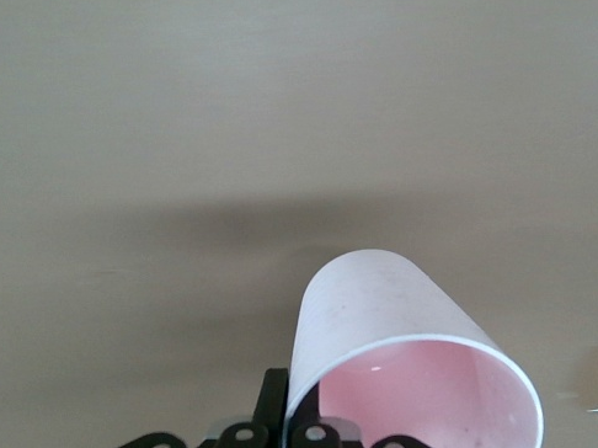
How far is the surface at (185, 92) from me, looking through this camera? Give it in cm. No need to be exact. roughly 27 cm
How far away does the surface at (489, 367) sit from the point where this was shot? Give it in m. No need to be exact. roughly 0.16 m
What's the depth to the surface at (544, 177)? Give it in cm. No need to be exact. roughly 29 cm
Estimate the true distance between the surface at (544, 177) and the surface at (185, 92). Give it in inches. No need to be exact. roughly 9 in
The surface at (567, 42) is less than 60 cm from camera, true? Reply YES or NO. YES
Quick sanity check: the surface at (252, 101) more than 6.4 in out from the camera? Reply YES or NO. YES
